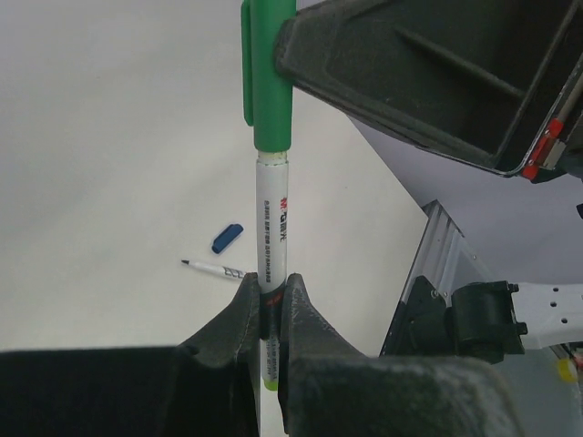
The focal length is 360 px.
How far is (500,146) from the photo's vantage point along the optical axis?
0.373 feet

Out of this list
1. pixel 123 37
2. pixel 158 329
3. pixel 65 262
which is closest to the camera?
pixel 65 262

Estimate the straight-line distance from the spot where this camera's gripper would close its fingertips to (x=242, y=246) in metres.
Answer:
0.249

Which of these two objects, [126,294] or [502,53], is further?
[126,294]

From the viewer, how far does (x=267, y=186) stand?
0.104 m

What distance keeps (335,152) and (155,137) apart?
11.30 inches

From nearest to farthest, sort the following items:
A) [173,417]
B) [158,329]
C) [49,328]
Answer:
[173,417] → [49,328] → [158,329]

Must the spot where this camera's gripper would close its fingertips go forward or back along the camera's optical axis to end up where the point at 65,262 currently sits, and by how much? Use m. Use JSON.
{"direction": "forward", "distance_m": 0.132}

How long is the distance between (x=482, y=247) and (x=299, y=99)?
472 millimetres

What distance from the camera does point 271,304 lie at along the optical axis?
12.0 cm

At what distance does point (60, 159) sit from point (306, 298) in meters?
0.296

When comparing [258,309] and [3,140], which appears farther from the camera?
[3,140]

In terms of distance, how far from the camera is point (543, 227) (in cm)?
63.5

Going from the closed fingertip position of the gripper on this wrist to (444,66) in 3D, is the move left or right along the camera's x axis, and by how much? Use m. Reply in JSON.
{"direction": "right", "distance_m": 0.052}

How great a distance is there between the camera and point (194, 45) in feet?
1.512

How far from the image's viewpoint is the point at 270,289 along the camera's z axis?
0.395 ft

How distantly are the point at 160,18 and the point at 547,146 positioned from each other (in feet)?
1.553

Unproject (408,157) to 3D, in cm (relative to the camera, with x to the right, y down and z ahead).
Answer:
(21.5, -12.2, 67.6)

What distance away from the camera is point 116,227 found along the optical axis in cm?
31.5

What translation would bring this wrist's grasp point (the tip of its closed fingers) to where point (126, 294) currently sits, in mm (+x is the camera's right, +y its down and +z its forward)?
(-136, 37, 151)

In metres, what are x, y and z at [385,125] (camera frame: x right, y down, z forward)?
(0.027, -0.029, 0.105)

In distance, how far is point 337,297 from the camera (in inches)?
17.76

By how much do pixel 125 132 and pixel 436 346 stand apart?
0.448 m

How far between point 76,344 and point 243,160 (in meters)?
0.262

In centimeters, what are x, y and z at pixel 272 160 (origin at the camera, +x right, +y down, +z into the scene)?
(-0.7, -1.7, 10.1)

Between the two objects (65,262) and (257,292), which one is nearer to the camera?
(257,292)

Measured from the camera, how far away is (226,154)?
425 mm
